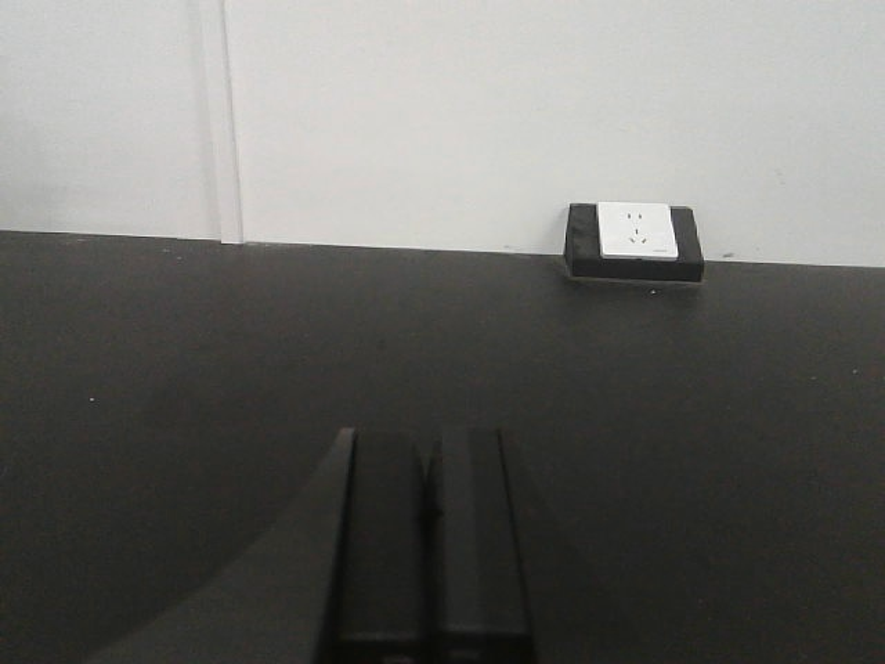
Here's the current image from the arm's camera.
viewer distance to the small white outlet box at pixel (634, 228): 79 centimetres
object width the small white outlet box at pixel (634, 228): 9 centimetres
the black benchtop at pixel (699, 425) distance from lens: 49 centimetres
